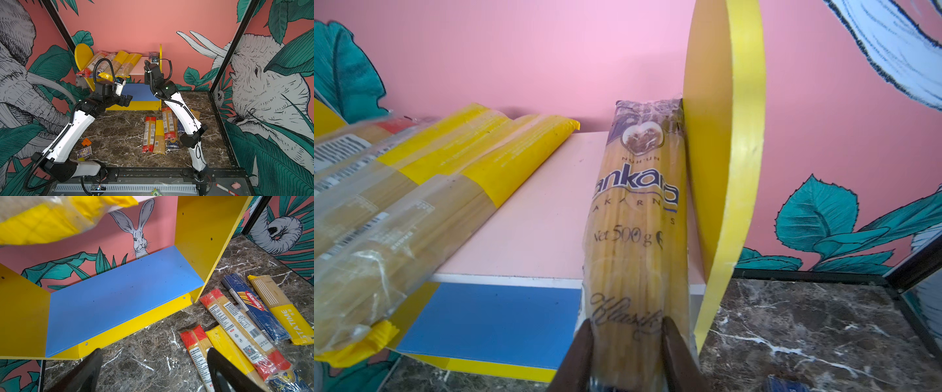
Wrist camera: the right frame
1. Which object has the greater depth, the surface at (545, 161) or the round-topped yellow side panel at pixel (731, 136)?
The surface at (545, 161)
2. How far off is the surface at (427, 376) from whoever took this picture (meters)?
Approx. 0.483 m
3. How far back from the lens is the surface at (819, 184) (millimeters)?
Approx. 419 mm
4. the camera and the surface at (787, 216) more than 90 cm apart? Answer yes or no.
No
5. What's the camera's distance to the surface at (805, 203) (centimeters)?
Approx. 44.8 cm
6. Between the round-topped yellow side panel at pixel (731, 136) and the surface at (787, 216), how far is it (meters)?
Approx. 0.498 m
